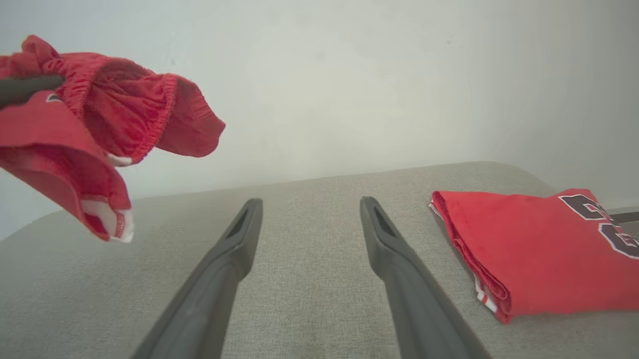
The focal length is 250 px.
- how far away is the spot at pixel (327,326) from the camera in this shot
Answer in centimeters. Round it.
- It's 22 centimeters away.
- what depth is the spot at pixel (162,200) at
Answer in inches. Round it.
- It's about 19 inches away.
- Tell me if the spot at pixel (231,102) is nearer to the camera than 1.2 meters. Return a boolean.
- true
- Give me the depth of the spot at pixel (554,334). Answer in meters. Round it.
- It's roughly 0.19 meters from the lens.
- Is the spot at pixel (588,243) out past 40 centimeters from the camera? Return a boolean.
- false
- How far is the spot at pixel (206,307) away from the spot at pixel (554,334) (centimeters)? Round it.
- roughly 27 centimeters
